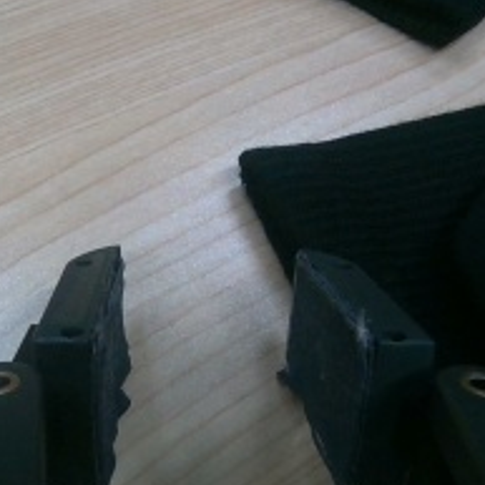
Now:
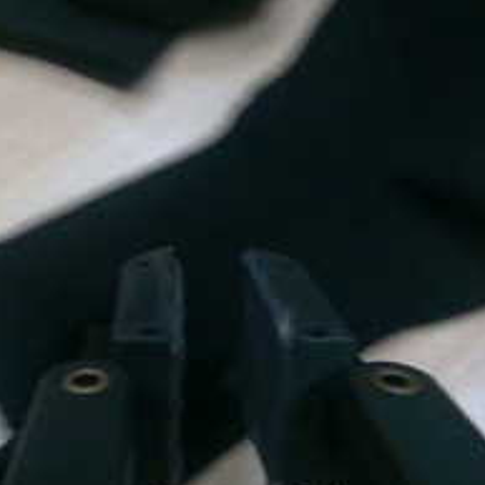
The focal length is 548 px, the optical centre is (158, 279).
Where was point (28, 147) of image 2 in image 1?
[322, 85]
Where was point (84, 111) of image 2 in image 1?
[384, 61]
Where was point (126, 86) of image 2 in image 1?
[439, 47]
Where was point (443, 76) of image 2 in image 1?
out of view
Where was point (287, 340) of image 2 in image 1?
on the gripper
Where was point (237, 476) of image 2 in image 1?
out of view
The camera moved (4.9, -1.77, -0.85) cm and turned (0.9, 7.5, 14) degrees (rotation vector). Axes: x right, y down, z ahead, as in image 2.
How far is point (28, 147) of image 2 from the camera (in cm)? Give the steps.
In image 1: (322, 85)
Lens distortion: small
With the camera's turn undone = (322, 85) rotated by (-0.9, -7.5, -14) degrees = (198, 75)
Parallax in x = 198 − 28 = 170 px
Pixels from centre = 198 − 158 = 40 px
Depth = (focal length × move right − pixels from centre × move ahead) / parallax = (548 × 4.9 − 40 × (-0.85)) / 170 = (2685.2 − (-34)) / 170 = 2719.2 / 170 = 16.0 cm
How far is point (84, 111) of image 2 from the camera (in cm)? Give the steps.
In image 1: (384, 61)
Lens distortion: small
With the camera's turn undone = (384, 61) rotated by (-0.9, -7.5, -14) degrees = (249, 41)
Parallax in x = 249 − 84 = 165 px
Pixels from centre = 249 − 158 = 91 px
Depth = (focal length × move right − pixels from centre × move ahead) / parallax = (548 × 4.9 − 91 × (-0.85)) / 165 = (2685.2 − (-77.35)) / 165 = 2762.55 / 165 = 16.7 cm
